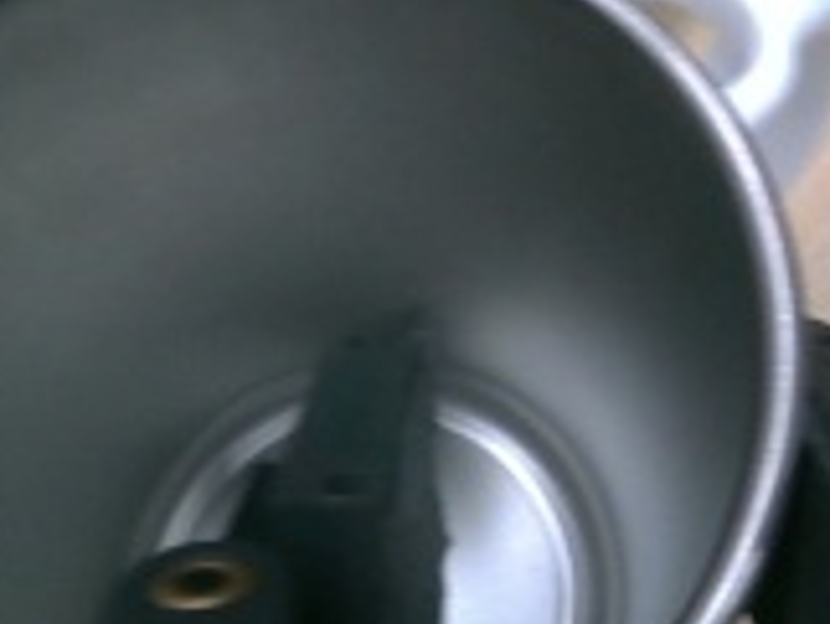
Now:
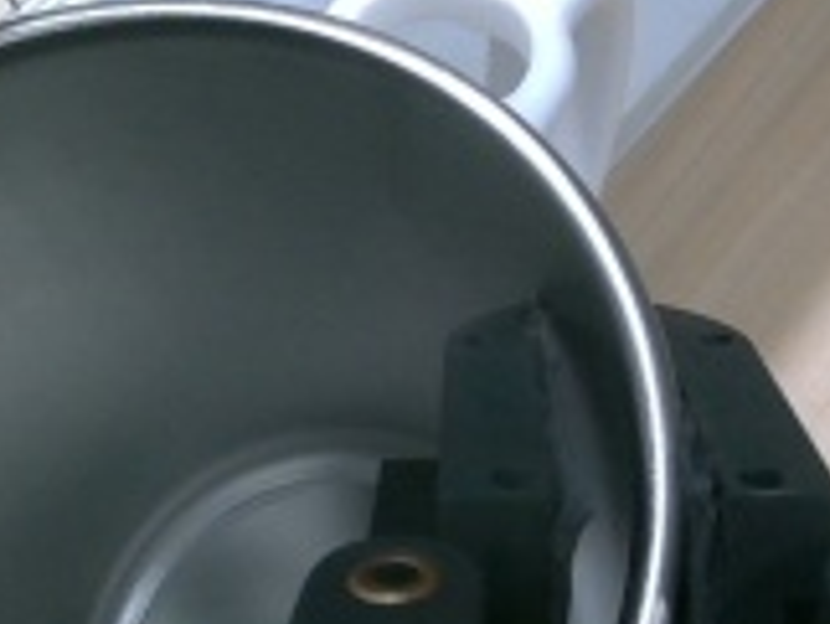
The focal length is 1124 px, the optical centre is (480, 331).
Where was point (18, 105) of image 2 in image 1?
moved
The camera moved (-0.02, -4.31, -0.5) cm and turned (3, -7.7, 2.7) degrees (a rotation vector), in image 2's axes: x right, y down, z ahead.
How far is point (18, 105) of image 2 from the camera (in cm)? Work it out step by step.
In image 1: it moved, so can't triangulate
Depth by eye ≈ 11.7 cm
